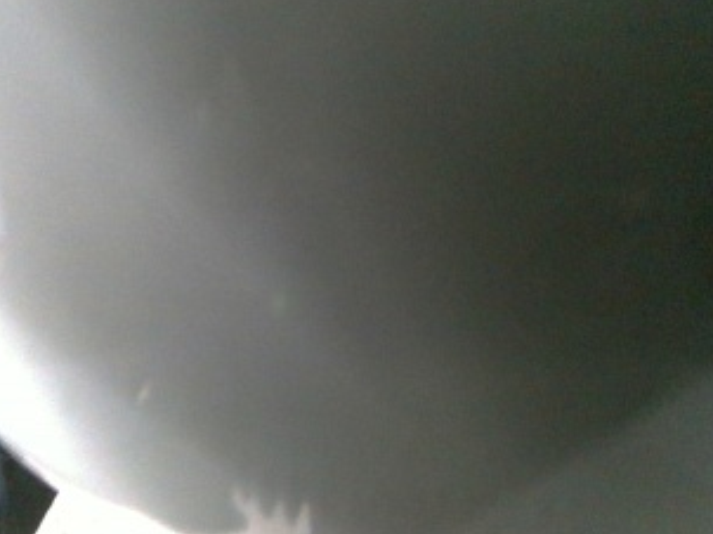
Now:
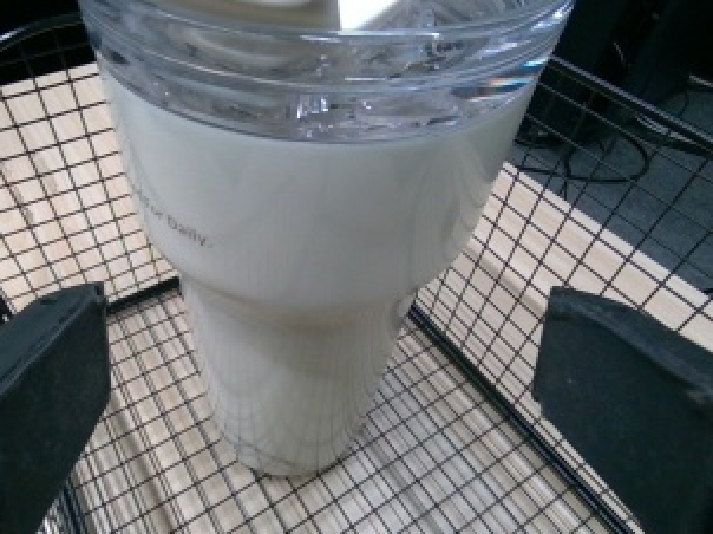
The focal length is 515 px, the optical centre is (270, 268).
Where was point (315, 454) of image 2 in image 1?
out of view
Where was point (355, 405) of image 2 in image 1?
out of view
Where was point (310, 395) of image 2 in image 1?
out of view
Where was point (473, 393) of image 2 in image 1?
out of view
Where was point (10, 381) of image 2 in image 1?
on the gripper
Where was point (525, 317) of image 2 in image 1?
out of view
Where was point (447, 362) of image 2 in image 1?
out of view
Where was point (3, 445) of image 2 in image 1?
on the gripper
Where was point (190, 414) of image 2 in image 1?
out of view
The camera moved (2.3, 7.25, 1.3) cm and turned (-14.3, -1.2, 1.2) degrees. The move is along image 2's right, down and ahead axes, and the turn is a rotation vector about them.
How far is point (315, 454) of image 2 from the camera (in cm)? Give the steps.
Same point in image 1: out of view, so can't triangulate
Depth ~ 21.5 cm
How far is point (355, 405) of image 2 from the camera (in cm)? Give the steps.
Same point in image 1: out of view, so can't triangulate
Depth ~ 19.0 cm
